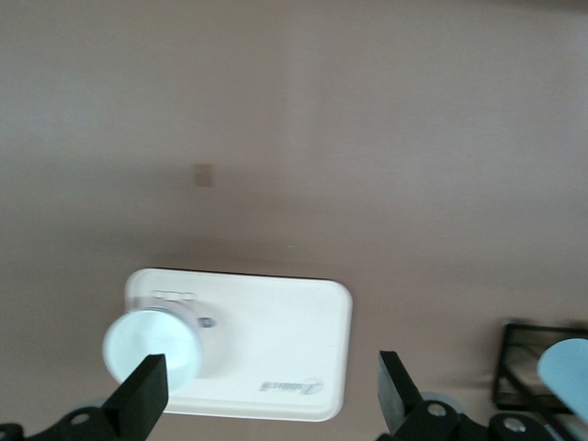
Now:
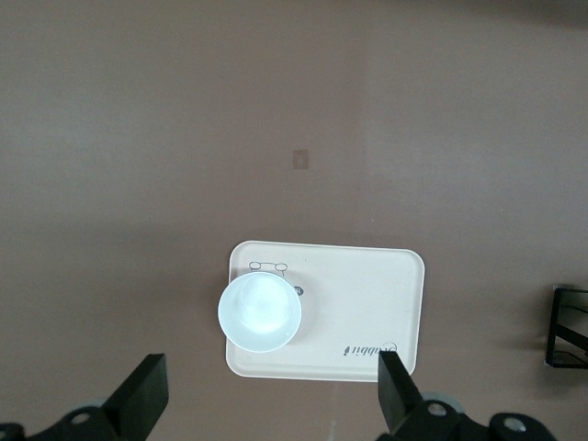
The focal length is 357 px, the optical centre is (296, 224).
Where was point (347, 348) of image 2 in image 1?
[265, 384]
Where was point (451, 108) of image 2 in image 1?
[387, 112]
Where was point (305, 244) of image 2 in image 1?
[213, 272]
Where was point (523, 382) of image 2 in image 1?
hidden
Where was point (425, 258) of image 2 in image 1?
[354, 289]
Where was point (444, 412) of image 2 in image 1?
on the gripper
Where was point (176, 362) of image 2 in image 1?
[79, 394]
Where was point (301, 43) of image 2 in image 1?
[199, 31]
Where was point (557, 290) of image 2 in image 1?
[507, 326]
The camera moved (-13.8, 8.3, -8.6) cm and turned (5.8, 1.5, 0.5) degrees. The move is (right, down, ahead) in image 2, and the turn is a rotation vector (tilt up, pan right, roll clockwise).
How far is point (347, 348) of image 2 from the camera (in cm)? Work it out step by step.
Match in image 1: (265, 384)
Lens distortion: small
Corrected for the turn = (265, 384) rotated by (-5.8, -1.5, -0.5) degrees = (255, 430)
Shift in x = 255 − 347 = -92 px
Pixels from centre = 255 − 296 = -41 px
Depth = (focal length × move right − pixels from centre × move ahead) / shift = (357 × (-13.8) − (-41) × (-8.6)) / (-92) = (-4926.6 − 352.6) / (-92) = -5279.2 / (-92) = 57.4 cm
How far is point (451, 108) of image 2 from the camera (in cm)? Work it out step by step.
Match in image 1: (387, 112)
Lens distortion: small
Corrected for the turn = (387, 112) rotated by (-5.8, -1.5, -0.5) degrees = (374, 150)
Shift in x = 374 − 451 = -77 px
Pixels from centre = 374 − 296 = 78 px
Depth = (focal length × move right − pixels from centre × move ahead) / shift = (357 × (-13.8) − 78 × (-8.6)) / (-77) = (-4926.6 − (-670.8)) / (-77) = -4255.8 / (-77) = 55.3 cm
